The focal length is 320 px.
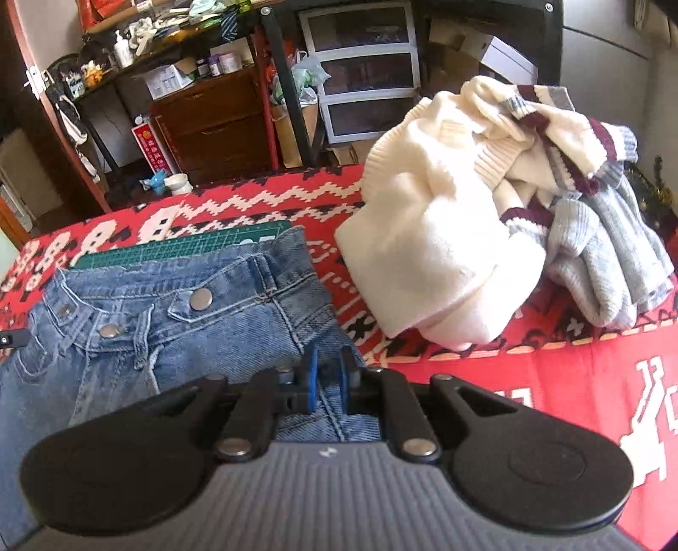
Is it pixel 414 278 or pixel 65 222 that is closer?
pixel 414 278

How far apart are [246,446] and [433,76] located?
1.405 m

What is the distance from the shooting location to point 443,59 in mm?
964

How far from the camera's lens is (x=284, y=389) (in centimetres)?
8.9

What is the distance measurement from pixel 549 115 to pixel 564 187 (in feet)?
0.170

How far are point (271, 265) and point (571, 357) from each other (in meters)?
0.207

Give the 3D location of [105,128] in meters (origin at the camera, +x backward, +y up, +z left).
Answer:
(-1.444, 0.944, 1.397)

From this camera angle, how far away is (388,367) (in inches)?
6.64

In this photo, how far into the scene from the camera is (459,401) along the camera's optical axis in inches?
2.80

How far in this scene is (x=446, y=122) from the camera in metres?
0.175

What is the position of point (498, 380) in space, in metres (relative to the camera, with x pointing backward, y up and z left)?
(-0.147, -0.056, -0.094)

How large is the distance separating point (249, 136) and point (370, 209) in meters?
1.235

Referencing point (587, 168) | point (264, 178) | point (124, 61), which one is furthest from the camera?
point (124, 61)

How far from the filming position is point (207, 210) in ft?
1.044

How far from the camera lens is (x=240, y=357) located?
17.8 cm

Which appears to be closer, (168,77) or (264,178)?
(264,178)

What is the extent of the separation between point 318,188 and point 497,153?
17.3 cm

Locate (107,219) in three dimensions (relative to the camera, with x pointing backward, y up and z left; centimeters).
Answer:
(-37.3, 8.6, 32.2)

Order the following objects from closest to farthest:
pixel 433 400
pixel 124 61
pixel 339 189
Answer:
pixel 433 400 → pixel 339 189 → pixel 124 61

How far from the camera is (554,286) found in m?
0.172

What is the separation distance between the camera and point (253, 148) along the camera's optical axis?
1259 millimetres

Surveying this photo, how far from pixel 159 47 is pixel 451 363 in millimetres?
1448

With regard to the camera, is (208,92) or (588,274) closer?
(588,274)
